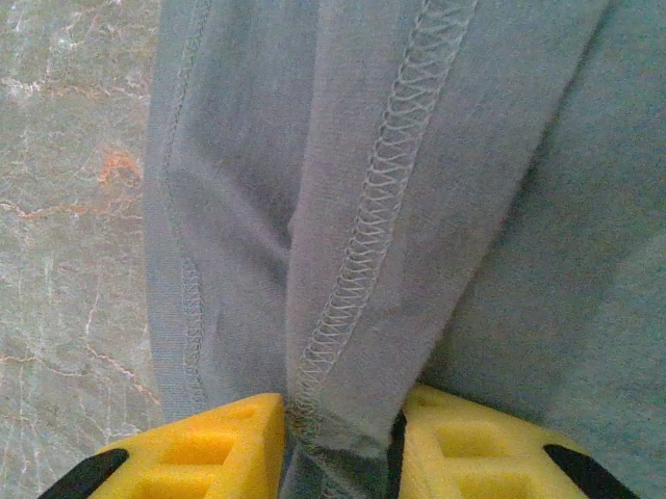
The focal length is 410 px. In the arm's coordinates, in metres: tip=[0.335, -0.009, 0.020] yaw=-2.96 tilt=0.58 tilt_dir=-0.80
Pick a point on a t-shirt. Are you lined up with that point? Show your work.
T-shirt: at (468, 209)
Going straight down, the gripper lands at: (333, 401)
Gap right in the image ≈ 0.031 m
Gap up in the image ≈ 0.041 m
Image right, in the arm's axes = (cos(yaw), sin(yaw)) = (cos(-2.96), sin(-2.96)) = (-0.984, -0.181)
Image up, in the arm's axes = (-sin(yaw), cos(yaw)) = (0.181, -0.984)
Move = gap right × image right + gap up × image up = 0.031 × (-0.984, -0.181) + 0.041 × (0.181, -0.984) = (-0.023, -0.046) m
Target = tip + move = (0.335, -0.009) + (-0.023, -0.046) = (0.312, -0.055) m
Length of the move = √((-0.023)² + (-0.046)²) = 0.051 m
Lined up (within 0.02 m)? 0.051 ≥ 0.02, so no
